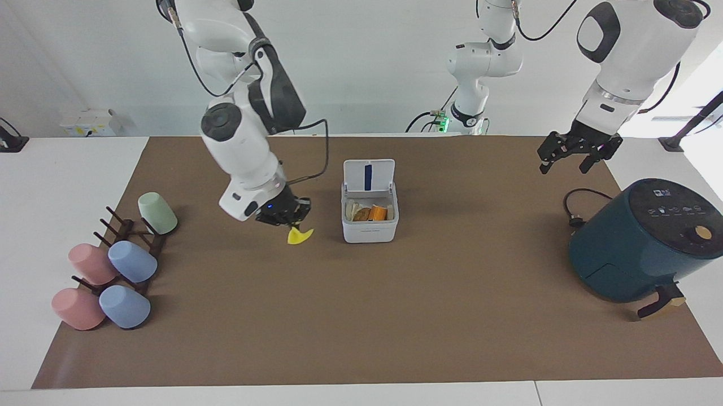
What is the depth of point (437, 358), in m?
0.82
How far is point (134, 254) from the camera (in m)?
0.84
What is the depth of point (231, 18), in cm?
64.9
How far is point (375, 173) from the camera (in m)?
0.94
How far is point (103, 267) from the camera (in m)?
0.86
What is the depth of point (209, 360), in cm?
80.4
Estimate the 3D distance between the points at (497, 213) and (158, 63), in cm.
167.3
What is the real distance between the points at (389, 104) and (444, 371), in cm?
146.6
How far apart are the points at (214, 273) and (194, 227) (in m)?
0.17
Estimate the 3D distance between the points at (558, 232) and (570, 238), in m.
0.03
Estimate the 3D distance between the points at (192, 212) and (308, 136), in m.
0.46
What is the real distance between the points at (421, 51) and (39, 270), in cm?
164.4
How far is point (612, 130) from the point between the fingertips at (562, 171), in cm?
20.2
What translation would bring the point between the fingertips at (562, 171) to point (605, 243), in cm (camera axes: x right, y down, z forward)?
14.4, 16.7, 7.1
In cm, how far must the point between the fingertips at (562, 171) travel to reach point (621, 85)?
23.4
